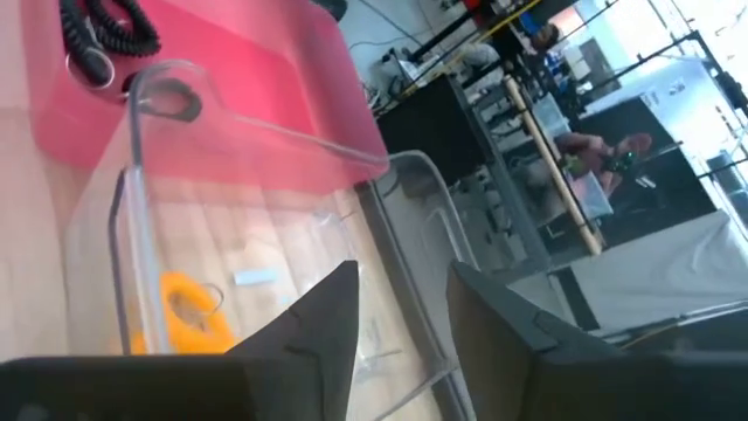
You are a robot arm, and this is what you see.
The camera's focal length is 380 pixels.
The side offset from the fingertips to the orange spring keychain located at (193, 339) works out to 9.9 centimetres to the left.
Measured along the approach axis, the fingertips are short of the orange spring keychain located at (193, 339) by 5.7 centimetres.
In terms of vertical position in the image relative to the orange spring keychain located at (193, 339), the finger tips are further up.
